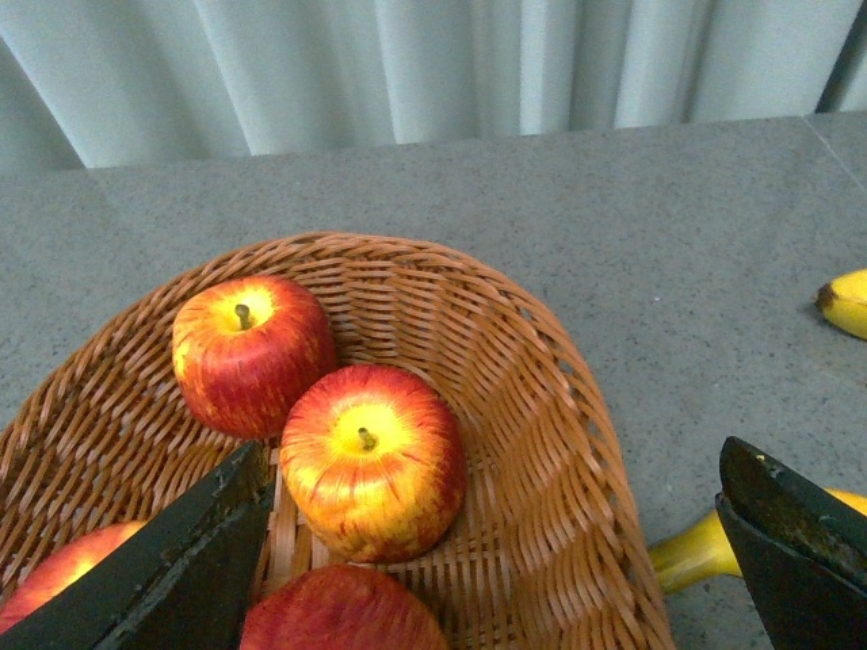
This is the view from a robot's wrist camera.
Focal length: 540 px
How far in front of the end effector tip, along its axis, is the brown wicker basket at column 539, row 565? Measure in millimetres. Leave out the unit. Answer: 48
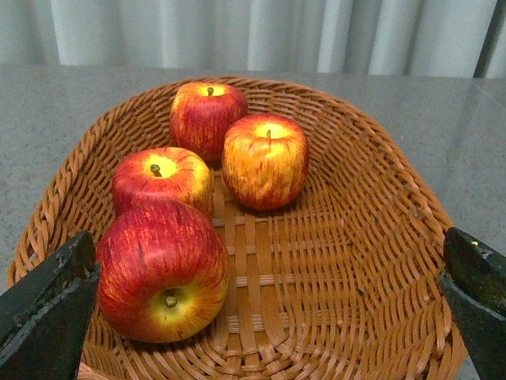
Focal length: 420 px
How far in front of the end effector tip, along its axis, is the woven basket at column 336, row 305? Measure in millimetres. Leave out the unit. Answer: 94
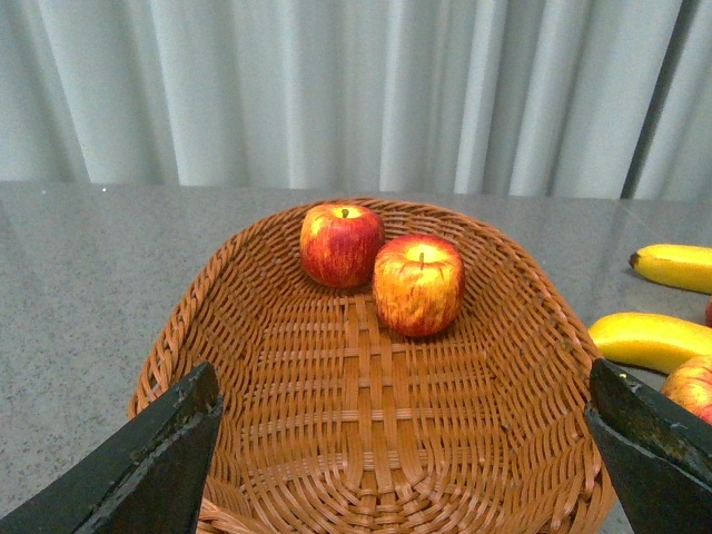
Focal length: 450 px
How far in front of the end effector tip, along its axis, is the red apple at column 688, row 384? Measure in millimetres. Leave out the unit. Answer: 101
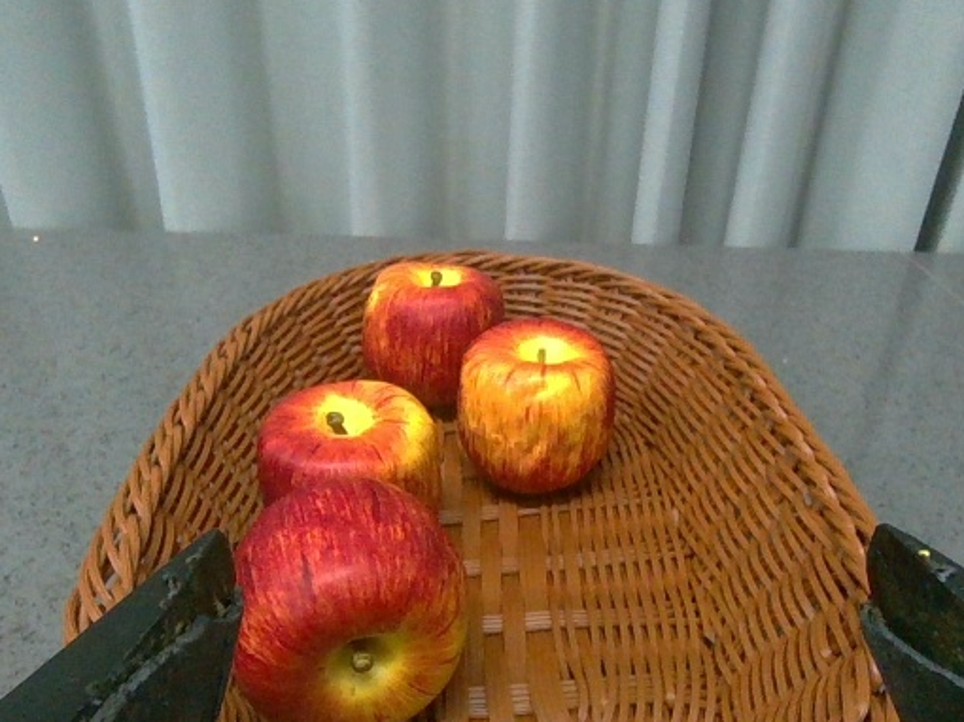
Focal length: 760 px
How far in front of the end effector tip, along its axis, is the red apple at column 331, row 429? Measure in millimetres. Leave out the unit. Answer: 146
